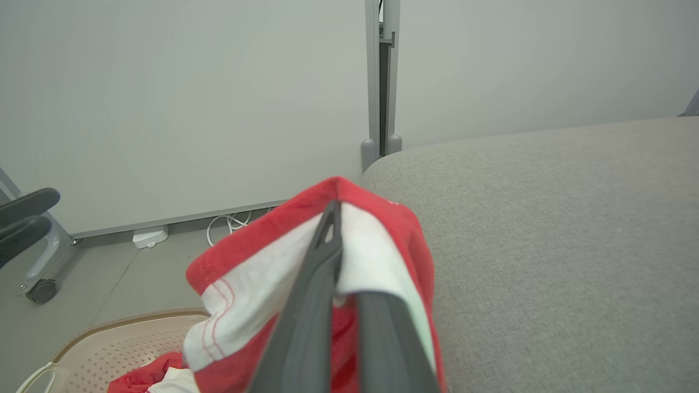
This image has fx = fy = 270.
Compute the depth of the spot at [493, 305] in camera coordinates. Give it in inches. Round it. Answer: 9
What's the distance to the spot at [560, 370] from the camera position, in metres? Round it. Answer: 0.18
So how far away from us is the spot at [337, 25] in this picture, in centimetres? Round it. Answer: 58
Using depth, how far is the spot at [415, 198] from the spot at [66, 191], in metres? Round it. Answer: 0.91
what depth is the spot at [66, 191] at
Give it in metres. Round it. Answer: 0.69
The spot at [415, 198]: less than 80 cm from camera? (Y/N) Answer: Y.
